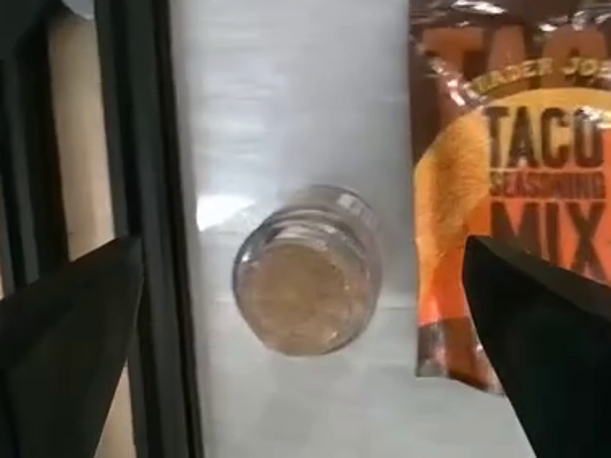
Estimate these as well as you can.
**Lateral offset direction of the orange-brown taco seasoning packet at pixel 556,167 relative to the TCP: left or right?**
right

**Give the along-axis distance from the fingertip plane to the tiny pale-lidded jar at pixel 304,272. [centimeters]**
2.2 cm

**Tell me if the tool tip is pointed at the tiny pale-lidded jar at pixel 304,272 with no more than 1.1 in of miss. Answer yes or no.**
yes

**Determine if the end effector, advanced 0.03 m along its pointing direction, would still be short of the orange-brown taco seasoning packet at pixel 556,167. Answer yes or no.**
yes

